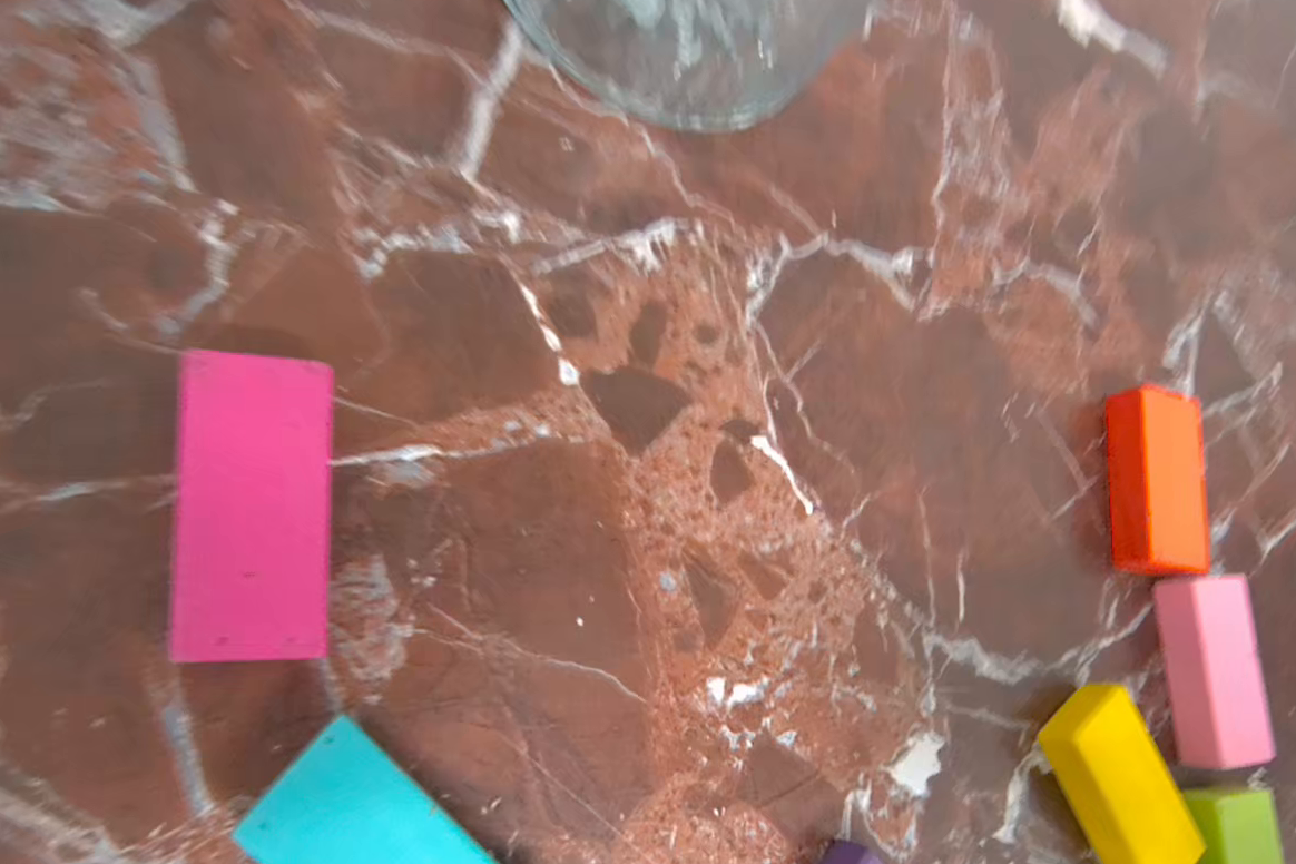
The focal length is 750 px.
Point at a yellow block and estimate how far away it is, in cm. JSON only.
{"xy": [1096, 742], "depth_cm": 23.1}
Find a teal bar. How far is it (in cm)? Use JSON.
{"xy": [346, 834], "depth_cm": 15.2}
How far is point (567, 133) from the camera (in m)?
0.211
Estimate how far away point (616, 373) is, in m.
0.206
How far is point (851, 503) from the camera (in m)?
0.228
